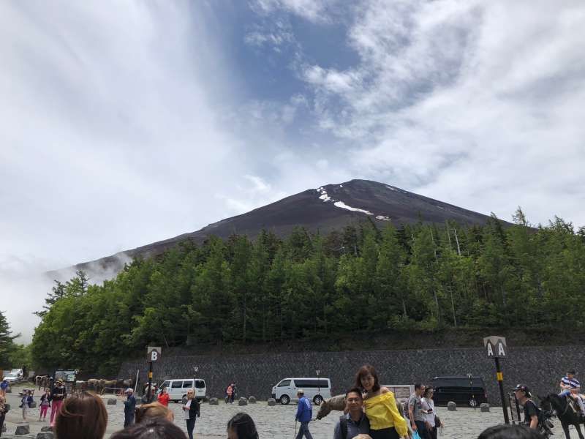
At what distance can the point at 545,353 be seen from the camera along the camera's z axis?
3059 cm

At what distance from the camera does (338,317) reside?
40.1m

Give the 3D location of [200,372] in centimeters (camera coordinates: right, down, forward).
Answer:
(-903, 1500, 4141)

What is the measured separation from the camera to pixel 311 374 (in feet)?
122

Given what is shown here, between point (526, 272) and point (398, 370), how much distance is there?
13975 millimetres

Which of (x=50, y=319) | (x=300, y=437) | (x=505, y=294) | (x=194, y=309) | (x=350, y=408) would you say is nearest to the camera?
(x=350, y=408)

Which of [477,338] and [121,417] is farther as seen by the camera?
[477,338]

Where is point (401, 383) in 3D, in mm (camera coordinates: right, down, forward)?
(8837, 13271, 34031)

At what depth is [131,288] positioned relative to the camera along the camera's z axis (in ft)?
180

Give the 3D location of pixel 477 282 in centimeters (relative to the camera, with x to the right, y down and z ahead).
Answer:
(1991, 679, 4522)

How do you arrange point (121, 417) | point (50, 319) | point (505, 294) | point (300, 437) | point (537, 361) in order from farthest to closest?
point (50, 319) → point (505, 294) → point (537, 361) → point (121, 417) → point (300, 437)

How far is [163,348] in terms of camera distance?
4709 centimetres

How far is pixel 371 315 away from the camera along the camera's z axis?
3888cm

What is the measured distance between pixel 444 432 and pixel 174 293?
3799 centimetres

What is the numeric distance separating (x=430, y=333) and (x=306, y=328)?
42.3ft

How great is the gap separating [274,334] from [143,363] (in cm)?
1490

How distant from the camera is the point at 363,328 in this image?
41.7m

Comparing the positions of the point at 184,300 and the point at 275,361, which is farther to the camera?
the point at 184,300

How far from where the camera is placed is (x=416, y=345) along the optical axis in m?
36.7

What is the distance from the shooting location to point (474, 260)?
42.9 meters

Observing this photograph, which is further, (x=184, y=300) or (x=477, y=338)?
(x=184, y=300)

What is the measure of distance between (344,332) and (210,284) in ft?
50.1

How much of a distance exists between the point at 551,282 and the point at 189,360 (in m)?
33.8
